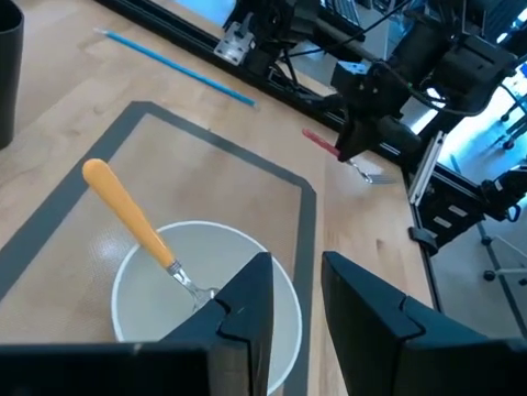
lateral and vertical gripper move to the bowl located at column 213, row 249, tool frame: 5.5 centimeters to the left; 9.5 centimeters down.
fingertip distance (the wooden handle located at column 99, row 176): 18.4 centimeters.
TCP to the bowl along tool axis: 19.3 centimeters.
